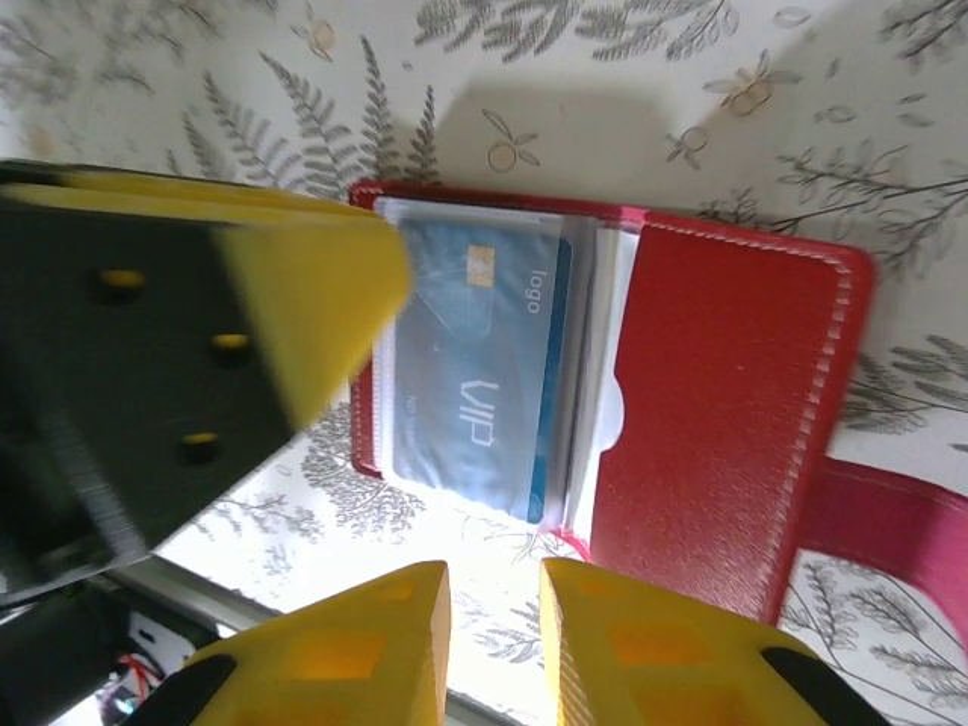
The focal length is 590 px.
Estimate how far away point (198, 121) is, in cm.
21.9
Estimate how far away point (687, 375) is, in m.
0.141
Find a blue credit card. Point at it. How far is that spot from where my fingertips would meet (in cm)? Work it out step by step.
Where the fingertips would meet: pixel (496, 587), depth ≈ 9.3 cm
Blue credit card: pixel (478, 336), depth ≈ 17.2 cm
Forward = object depth − fingertip depth = 17.2 − 9.3 = 7.9 cm
Right of the fingertips ≈ -0.4 cm
Down from the fingertips ≈ -4.3 cm
Distance = √(forward² + right² + down²) = √(7.9² + (-0.4)² + (-4.3)²) = 9.0 cm
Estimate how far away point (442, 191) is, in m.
0.179
